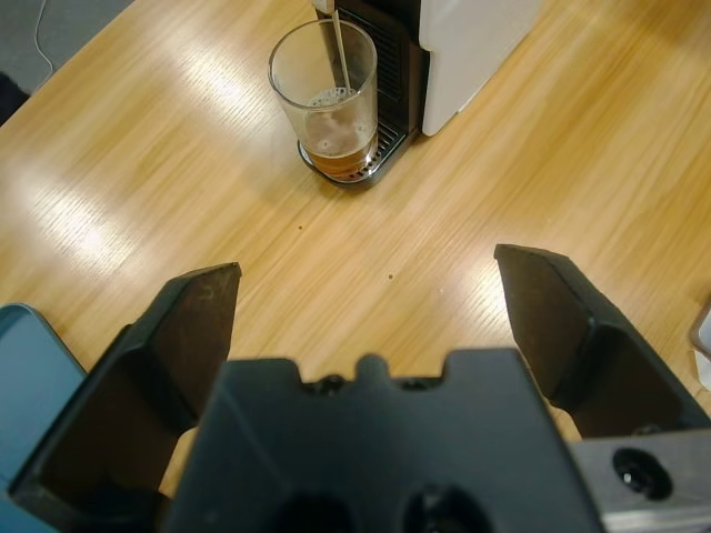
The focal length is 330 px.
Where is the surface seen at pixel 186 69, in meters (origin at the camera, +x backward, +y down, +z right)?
(-0.363, -0.242, -0.196)

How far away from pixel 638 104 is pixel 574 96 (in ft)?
0.197

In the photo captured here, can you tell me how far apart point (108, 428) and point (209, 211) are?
0.962 ft

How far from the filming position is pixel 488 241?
292 millimetres

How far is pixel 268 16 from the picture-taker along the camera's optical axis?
0.371 meters

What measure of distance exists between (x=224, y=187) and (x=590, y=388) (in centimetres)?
33.6

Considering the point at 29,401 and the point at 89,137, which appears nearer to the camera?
the point at 29,401

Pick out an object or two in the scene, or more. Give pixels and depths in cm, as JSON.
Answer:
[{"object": "coffee", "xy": [336, 150], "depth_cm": 25.4}]

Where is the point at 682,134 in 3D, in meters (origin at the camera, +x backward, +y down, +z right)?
(-0.300, -0.144, 0.300)

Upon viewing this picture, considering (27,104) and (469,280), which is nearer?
(469,280)

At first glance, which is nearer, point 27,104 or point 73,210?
point 73,210

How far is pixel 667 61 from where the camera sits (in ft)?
1.046

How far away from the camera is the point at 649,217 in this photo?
28.5cm

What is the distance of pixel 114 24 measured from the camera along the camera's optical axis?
1.271 ft

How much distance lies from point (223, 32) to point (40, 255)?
1.016ft

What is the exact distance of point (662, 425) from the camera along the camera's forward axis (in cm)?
6.0

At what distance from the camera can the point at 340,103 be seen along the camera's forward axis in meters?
0.212

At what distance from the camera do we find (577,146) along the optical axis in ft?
1.002
